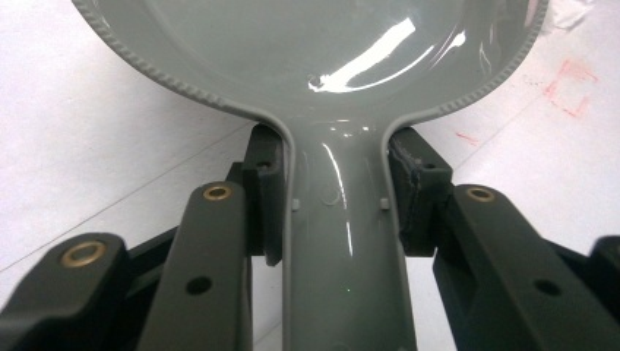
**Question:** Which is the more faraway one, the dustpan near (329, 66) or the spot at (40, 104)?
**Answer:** the spot at (40, 104)

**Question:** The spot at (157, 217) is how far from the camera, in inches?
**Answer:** 6.0 in

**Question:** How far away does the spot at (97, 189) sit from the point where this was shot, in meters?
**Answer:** 0.153 m

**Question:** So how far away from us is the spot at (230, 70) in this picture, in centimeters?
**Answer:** 12.3 cm

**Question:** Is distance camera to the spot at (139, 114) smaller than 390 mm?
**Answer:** yes

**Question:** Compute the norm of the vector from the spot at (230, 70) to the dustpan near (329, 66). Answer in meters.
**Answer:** 0.040 m

